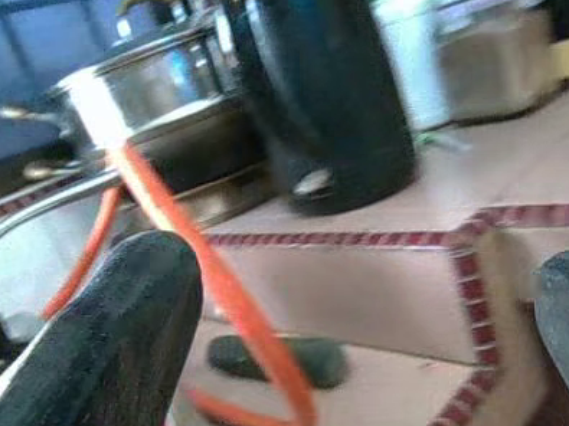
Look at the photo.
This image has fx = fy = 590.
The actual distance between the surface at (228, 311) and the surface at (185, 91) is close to 35.9 cm.
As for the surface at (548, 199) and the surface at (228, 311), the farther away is the surface at (548, 199).
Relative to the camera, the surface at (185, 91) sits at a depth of 60.6 cm.
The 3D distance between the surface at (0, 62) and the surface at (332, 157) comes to 66.1 cm.
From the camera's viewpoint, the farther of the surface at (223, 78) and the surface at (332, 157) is the surface at (223, 78).
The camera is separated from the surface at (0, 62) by 94.0 cm.
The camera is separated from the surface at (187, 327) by 9.8 cm.
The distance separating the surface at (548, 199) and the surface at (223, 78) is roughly 35.2 cm.
